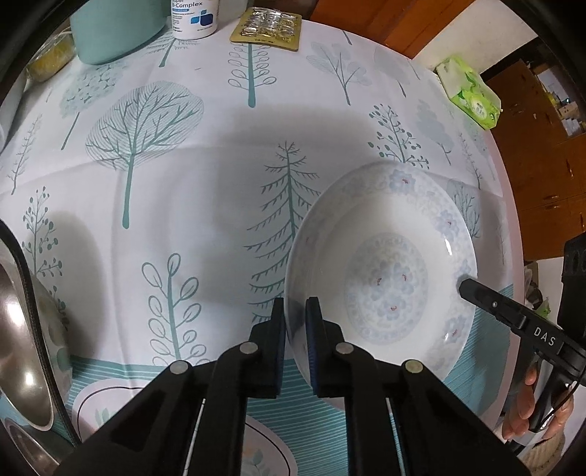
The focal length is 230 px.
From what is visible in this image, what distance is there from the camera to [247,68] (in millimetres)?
148

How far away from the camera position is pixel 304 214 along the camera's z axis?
5.69 inches

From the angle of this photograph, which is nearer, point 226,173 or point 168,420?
point 168,420

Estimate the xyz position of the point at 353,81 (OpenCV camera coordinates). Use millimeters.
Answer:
(64, -172, 178)

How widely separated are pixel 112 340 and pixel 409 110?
0.34 metres

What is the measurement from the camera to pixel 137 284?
0.364ft

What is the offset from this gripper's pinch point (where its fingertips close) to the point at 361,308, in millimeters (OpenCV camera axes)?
(47, 6, 12)

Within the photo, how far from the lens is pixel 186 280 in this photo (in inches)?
4.72

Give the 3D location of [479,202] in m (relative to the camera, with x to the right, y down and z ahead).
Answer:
(0.249, -0.060, 0.215)

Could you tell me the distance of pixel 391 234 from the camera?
15.1 centimetres

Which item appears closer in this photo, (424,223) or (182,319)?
(182,319)

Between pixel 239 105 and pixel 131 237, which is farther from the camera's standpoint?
pixel 239 105

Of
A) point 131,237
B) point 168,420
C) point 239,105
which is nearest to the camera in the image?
point 168,420

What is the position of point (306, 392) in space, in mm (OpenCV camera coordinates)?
(10, 97, 130)

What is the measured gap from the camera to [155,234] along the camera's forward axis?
0.385 ft

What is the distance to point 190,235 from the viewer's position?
0.12 meters

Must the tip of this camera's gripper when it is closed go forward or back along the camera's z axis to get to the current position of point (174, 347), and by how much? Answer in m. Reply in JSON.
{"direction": "back", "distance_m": 0.018}

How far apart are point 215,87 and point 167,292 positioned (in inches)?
6.12

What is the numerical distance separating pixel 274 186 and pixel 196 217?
5.3 cm

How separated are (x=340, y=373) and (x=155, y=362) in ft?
0.37

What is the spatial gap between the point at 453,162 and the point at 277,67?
0.22 meters

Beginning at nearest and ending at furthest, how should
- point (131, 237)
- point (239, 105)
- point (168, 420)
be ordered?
point (168, 420) → point (131, 237) → point (239, 105)

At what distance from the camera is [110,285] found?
105mm

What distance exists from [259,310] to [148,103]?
0.18 meters

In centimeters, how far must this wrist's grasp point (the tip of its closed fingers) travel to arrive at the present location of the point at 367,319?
5.6

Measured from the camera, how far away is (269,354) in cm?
7.6

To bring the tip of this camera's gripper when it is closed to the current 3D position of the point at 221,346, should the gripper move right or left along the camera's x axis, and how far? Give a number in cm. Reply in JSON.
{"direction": "left", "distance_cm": 4.2}
